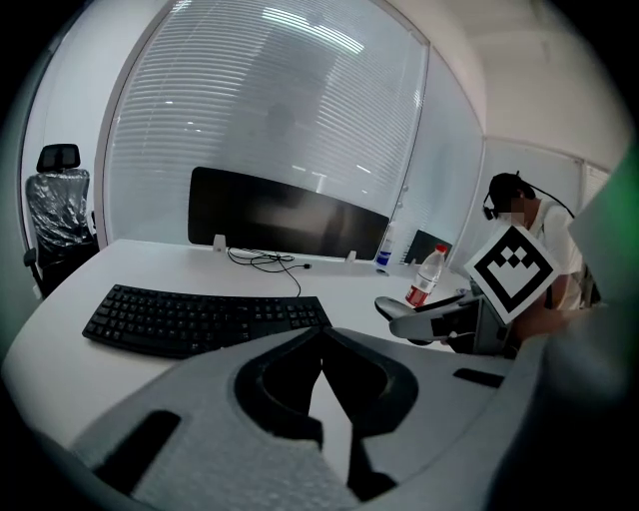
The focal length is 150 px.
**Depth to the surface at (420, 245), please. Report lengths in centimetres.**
92.9

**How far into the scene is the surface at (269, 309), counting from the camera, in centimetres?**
26.5

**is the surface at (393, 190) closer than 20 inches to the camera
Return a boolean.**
False

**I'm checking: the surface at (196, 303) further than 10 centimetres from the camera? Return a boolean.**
True

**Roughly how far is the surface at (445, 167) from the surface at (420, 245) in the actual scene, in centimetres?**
59.1

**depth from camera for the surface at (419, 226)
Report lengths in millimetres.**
869

